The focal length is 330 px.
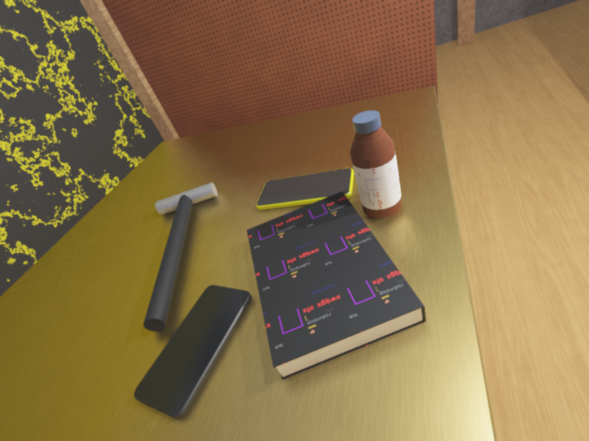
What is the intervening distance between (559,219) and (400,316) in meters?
1.325

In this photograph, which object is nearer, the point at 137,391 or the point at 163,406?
the point at 163,406

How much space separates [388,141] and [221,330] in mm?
282

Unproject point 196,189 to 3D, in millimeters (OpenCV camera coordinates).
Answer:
(-178, -57, 598)

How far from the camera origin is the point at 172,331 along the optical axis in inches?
15.41

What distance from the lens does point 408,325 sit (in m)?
0.306

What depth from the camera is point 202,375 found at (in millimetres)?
326

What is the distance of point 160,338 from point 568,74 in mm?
2658

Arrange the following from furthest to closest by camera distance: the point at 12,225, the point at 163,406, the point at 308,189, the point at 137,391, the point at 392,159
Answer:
1. the point at 12,225
2. the point at 308,189
3. the point at 392,159
4. the point at 137,391
5. the point at 163,406

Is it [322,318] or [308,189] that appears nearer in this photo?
[322,318]

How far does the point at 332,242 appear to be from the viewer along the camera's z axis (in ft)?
1.273

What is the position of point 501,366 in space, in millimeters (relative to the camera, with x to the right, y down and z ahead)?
(587, 415, 938)

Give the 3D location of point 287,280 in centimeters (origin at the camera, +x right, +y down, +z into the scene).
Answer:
(-0.8, 6.6, 36.4)

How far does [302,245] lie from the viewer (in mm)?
399

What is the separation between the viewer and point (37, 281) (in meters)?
0.573

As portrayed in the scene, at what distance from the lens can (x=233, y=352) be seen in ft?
1.130

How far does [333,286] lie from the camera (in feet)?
1.110

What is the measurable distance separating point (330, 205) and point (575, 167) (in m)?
1.534

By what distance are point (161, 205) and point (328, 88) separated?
1.678ft

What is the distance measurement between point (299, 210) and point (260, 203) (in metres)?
0.099

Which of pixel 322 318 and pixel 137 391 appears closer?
pixel 322 318

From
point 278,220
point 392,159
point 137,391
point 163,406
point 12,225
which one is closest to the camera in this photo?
point 163,406

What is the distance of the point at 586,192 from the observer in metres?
1.308
